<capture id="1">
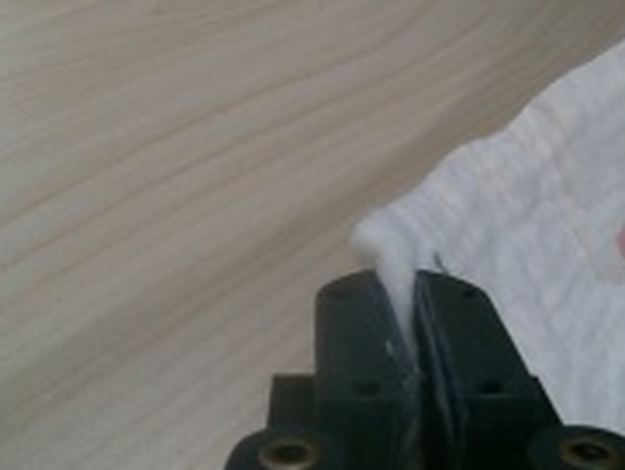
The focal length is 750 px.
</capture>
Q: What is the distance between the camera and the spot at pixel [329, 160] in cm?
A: 23.4
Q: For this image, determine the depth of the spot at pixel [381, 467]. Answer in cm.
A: 7.7
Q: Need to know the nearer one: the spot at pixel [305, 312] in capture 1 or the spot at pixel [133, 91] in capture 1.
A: spot at pixel [305, 312] in capture 1
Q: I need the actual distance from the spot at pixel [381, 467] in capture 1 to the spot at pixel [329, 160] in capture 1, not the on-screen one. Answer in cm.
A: 16.4
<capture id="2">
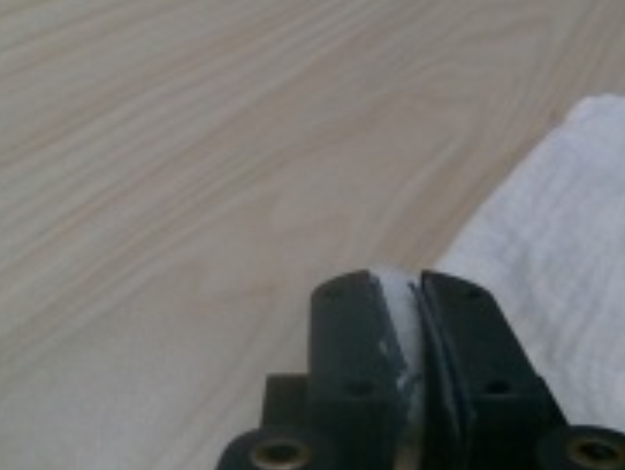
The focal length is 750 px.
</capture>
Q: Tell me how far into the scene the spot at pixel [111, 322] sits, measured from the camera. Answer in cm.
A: 19.6
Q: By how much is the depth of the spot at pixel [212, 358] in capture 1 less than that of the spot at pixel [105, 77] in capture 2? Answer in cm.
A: 8.1
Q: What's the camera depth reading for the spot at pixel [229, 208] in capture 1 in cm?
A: 20.9
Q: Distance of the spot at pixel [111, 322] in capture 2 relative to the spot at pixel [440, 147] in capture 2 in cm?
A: 14.6
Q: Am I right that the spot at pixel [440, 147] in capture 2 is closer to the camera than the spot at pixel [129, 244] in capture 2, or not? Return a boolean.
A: False
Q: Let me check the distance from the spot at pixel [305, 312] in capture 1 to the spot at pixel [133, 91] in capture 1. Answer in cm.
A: 9.2
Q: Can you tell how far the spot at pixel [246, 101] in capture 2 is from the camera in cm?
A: 26.9
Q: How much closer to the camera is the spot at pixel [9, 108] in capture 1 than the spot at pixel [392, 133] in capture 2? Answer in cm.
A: 6.9
